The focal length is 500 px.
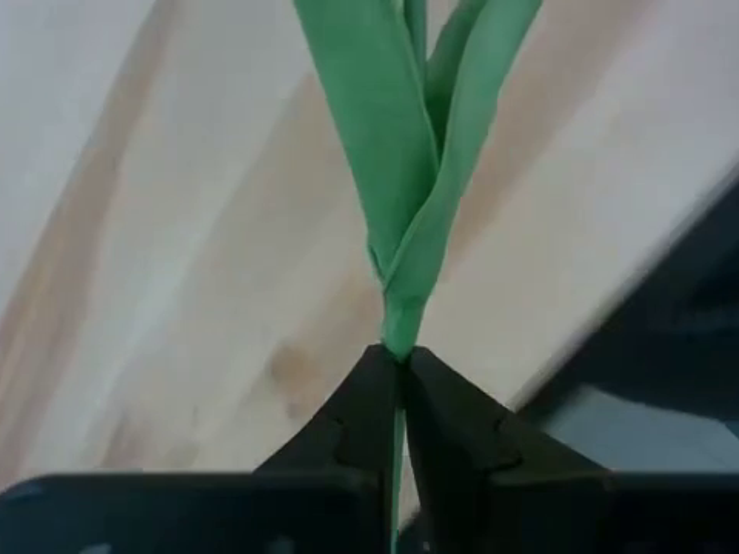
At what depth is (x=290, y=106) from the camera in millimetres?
191

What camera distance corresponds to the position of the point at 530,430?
2.71 inches

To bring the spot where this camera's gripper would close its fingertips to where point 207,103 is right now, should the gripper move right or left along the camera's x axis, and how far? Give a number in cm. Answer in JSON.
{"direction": "left", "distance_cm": 6.8}

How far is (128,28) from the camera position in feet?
0.560

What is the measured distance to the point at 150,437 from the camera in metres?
0.236

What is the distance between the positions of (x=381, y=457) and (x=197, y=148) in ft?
0.533

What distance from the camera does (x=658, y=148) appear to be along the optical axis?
0.227 metres

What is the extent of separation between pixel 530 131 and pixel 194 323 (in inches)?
6.58

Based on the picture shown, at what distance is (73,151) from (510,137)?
6.83 inches

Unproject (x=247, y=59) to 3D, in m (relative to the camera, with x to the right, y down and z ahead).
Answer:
(-0.045, -0.080, 0.182)

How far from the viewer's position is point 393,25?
0.284 ft

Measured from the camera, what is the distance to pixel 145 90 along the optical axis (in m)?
0.179

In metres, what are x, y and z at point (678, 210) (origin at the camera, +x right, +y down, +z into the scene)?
(0.148, -0.032, 0.242)

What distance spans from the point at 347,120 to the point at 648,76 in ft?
0.597

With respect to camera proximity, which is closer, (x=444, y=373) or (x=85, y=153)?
(x=444, y=373)

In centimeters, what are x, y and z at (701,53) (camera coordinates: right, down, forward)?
(14.0, -9.5, 21.4)

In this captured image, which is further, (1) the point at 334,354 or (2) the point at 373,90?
(1) the point at 334,354

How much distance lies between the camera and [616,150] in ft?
0.735

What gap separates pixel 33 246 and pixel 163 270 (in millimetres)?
50

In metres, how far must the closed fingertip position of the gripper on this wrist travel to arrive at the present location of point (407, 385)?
0.018

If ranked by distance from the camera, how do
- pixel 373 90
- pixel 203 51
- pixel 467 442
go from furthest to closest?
pixel 203 51, pixel 373 90, pixel 467 442

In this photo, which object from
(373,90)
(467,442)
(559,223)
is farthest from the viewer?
(559,223)

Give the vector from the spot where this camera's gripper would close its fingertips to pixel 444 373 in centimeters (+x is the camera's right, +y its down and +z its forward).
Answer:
(0.7, -0.3, -1.9)

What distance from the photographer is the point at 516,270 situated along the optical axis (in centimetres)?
23.8

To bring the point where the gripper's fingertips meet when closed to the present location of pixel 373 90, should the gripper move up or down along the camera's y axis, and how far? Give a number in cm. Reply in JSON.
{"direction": "up", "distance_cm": 5.4}

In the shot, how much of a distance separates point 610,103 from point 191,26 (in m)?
0.171
